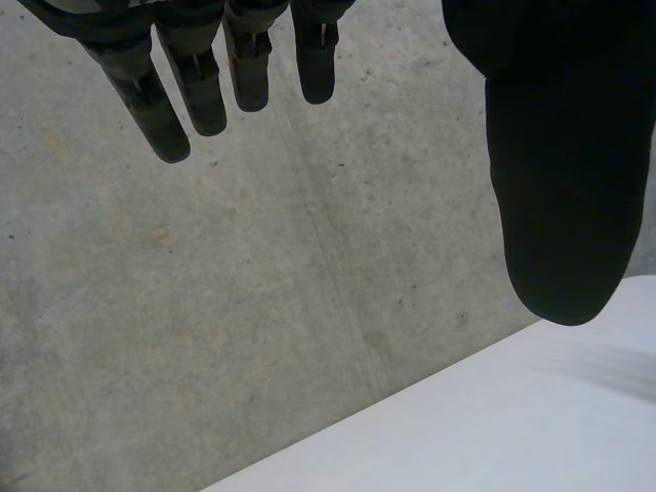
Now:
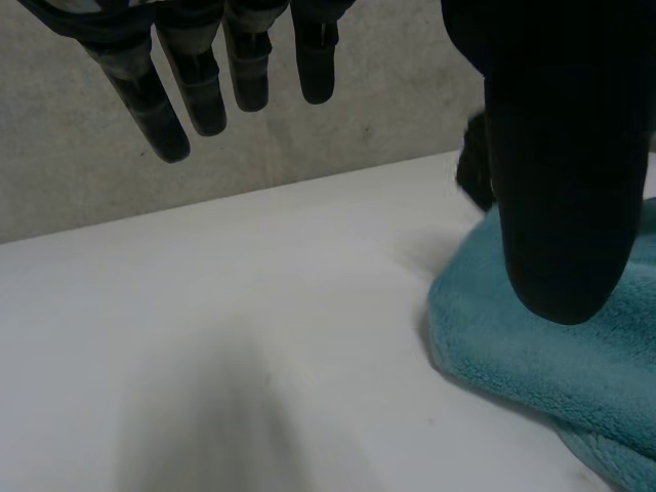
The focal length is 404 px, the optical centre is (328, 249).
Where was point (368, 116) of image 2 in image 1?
[460, 303]
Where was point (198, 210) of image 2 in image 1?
[313, 449]
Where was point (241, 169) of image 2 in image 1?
[346, 390]
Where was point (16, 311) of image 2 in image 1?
out of view
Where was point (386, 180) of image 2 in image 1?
[503, 372]
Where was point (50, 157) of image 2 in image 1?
[169, 424]
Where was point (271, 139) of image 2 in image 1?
[370, 352]
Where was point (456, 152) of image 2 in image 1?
hidden
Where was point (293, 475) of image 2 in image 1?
out of view
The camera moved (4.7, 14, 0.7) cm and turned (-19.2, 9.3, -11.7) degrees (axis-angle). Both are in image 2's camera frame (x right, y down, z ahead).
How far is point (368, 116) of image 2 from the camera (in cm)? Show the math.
In image 1: (460, 303)
Lens distortion: small
Without the rotation = (460, 303) rotated by (19.2, -9.3, 11.7) degrees = (391, 186)
Parallax in y = 186 - 116 = 70 px
Pixels from centre = 186 - 249 = -63 px
Depth = (focal length * move down - pixels from centre * move ahead) / parallax = (404 * 14 - (-63) * 0.7) / 70 = (5656 - (-44.1)) / 70 = 5700.1 / 70 = 81.4 cm
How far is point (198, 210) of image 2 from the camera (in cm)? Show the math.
In image 1: (313, 449)
Lens distortion: small
Without the rotation = (313, 449) rotated by (19.2, -9.3, 11.7) degrees = (226, 290)
Parallax in y = 290 - 210 = 80 px
Pixels from centre = 290 - 249 = 41 px
Depth = (focal length * move down - pixels from centre * move ahead) / parallax = (404 * 14 - 41 * 0.7) / 80 = (5656 - 28.7) / 80 = 5627.3 / 80 = 70.3 cm
